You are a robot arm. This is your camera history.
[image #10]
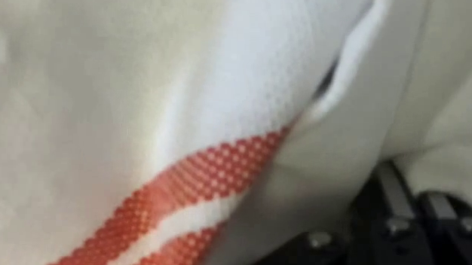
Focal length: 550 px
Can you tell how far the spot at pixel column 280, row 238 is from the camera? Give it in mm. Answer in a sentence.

The spot at pixel column 280, row 238 sits about 148 mm away.

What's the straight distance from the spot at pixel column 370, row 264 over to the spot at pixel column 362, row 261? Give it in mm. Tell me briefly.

Roughly 6 mm.

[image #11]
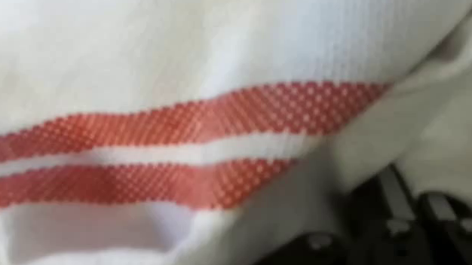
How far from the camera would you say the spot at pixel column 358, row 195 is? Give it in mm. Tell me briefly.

It's 153 mm away.

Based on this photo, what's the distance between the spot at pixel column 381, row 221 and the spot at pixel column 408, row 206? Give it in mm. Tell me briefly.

Close to 22 mm.

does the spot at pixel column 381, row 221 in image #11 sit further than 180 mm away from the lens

No

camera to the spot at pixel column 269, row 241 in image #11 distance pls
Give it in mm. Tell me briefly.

About 137 mm from the camera.

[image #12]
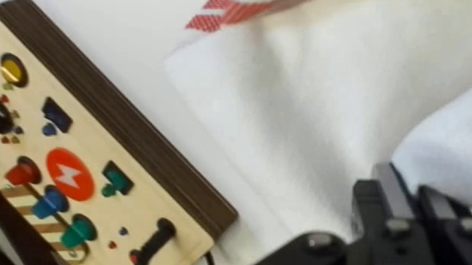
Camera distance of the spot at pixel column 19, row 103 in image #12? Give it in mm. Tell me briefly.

Depth: 369 mm.

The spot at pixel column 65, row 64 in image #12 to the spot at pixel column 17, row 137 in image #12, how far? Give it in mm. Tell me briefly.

Best guess: 73 mm.

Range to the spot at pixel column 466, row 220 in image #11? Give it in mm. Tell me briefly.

That's 126 mm.

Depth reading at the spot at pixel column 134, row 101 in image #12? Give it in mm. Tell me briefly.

The depth is 357 mm.

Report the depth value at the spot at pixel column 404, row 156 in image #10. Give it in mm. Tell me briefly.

150 mm.

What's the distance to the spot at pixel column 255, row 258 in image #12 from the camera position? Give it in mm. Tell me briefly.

The depth is 363 mm.

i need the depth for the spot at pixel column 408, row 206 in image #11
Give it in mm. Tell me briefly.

Roughly 146 mm from the viewpoint.

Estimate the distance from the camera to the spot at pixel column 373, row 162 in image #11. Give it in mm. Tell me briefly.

Its depth is about 144 mm.

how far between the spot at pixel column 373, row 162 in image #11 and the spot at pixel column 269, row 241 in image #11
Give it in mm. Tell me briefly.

Approximately 35 mm.

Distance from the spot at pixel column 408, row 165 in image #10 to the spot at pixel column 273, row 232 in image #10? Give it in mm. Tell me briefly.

Approximately 42 mm.

